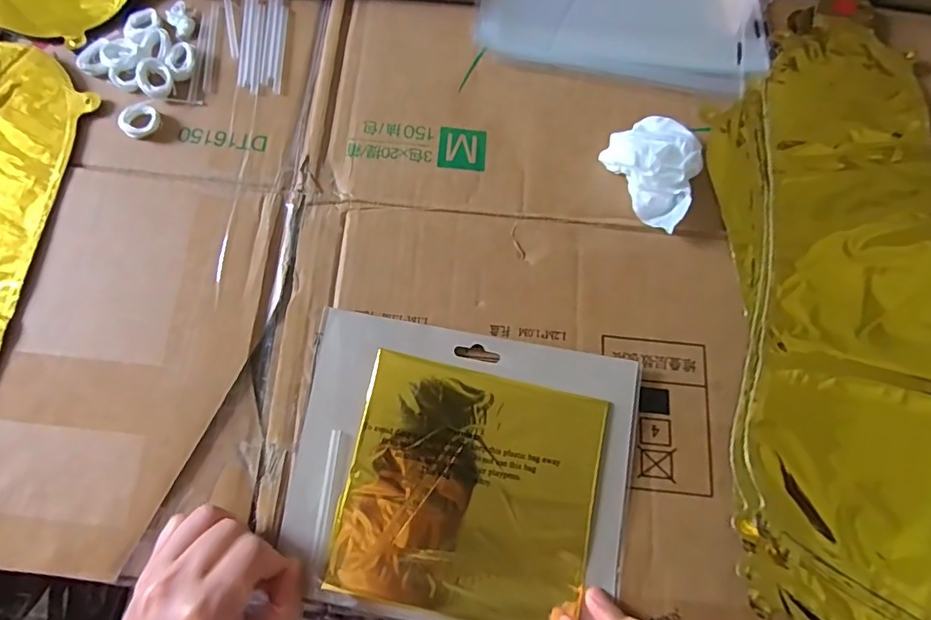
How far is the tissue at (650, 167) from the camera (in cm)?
35.0
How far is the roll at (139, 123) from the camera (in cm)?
36.4
